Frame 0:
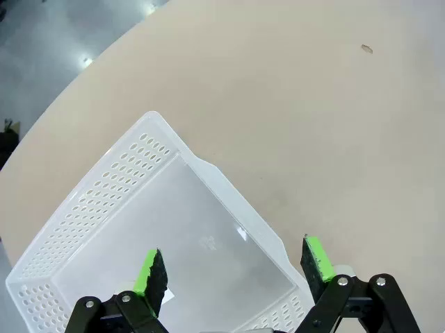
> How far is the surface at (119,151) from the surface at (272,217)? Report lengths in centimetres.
roughly 14.8 cm
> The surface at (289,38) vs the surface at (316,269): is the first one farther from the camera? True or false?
true
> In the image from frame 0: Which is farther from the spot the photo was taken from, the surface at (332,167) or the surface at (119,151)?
I'd go with the surface at (332,167).
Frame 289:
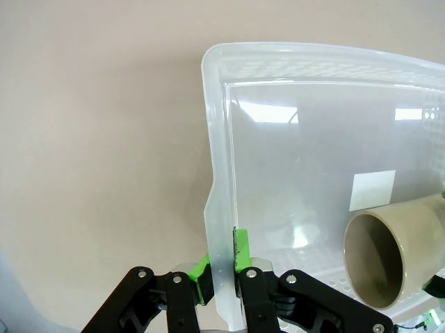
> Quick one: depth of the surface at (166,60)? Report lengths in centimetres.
It's roughly 18.6 cm from the lens.
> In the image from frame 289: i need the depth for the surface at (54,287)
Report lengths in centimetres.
Around 29.0 cm.
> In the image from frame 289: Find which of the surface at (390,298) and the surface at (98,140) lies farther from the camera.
The surface at (98,140) is the farther one.
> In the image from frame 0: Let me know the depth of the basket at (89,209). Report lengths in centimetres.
Maybe 22.2 cm.
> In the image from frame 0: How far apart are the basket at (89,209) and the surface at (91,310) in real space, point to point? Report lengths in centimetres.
About 16.4 cm apart.
